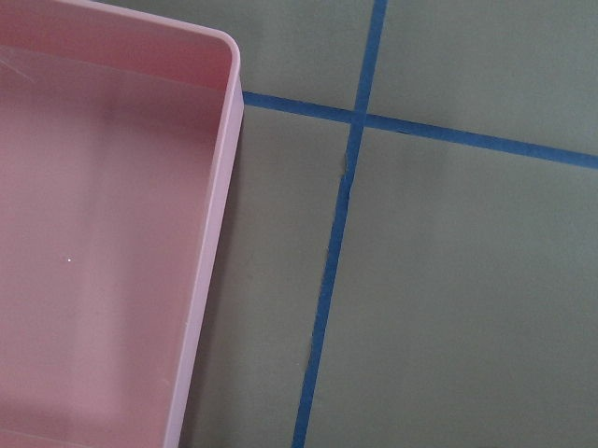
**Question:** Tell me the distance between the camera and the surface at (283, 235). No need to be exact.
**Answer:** 0.35 m

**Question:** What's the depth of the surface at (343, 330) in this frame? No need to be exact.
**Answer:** 0.35 m

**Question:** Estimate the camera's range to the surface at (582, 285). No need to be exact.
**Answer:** 0.35 m

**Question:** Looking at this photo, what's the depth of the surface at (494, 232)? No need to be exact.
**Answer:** 0.35 m

